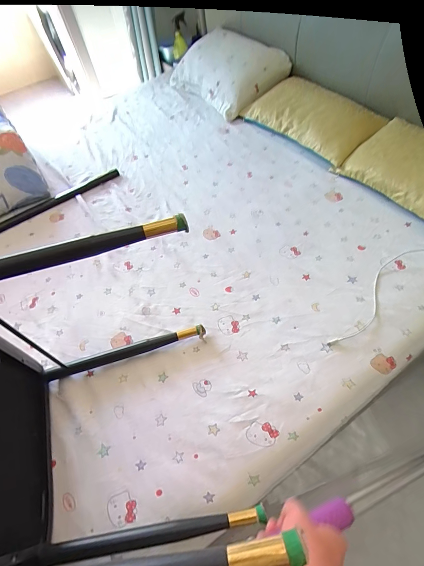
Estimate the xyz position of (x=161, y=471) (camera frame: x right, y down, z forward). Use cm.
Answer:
(-9.5, 35.3, 57.7)

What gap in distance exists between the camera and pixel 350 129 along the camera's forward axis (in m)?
0.978

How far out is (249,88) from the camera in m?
1.260

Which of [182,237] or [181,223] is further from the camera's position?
[182,237]

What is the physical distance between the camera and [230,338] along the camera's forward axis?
728 mm

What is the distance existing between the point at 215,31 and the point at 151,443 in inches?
63.17

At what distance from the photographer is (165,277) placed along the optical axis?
2.782ft

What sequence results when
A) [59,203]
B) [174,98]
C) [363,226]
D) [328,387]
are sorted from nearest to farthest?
[328,387]
[363,226]
[59,203]
[174,98]

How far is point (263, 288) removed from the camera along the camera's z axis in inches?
31.75

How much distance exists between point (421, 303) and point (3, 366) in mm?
887

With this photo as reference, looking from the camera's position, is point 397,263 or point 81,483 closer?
point 81,483

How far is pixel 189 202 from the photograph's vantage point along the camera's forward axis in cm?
103.3

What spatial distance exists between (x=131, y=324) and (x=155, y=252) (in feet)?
0.808

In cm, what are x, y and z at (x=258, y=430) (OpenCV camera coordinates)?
(9.0, 28.8, 59.9)

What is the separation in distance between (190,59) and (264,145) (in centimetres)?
62.9

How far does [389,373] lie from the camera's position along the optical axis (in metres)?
0.663

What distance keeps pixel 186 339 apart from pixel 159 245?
0.339 m

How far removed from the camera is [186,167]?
1159 millimetres

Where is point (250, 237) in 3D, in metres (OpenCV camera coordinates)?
(0.115, -0.137, 0.919)

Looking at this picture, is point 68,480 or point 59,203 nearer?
point 68,480

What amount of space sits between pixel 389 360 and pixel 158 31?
2.094m

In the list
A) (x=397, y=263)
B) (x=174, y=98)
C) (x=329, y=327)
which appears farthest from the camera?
(x=174, y=98)

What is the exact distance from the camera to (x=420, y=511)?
83.6cm
